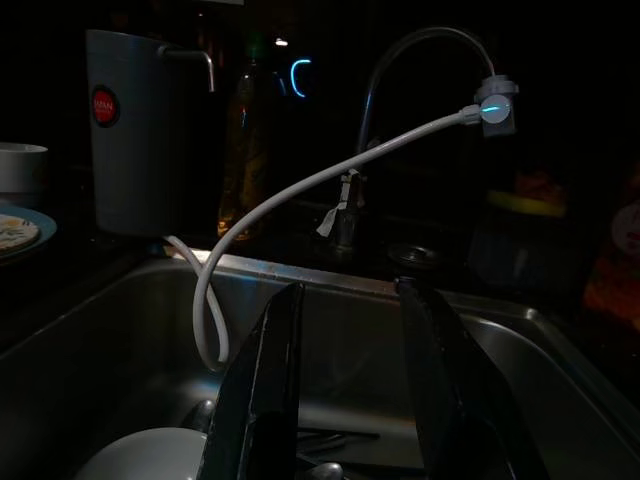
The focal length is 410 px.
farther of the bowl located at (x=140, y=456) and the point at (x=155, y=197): point at (x=155, y=197)
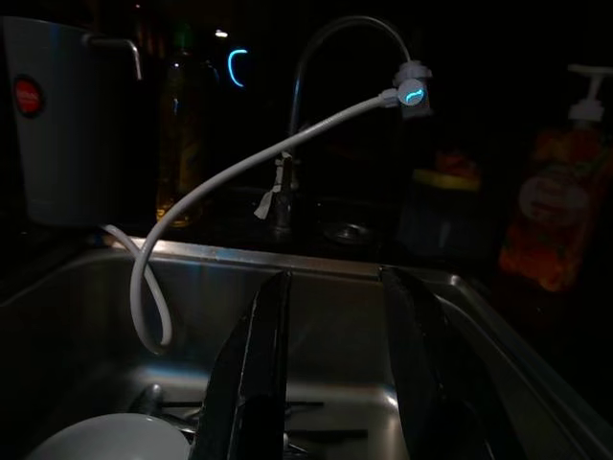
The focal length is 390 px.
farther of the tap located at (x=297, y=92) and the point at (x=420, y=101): tap located at (x=297, y=92)
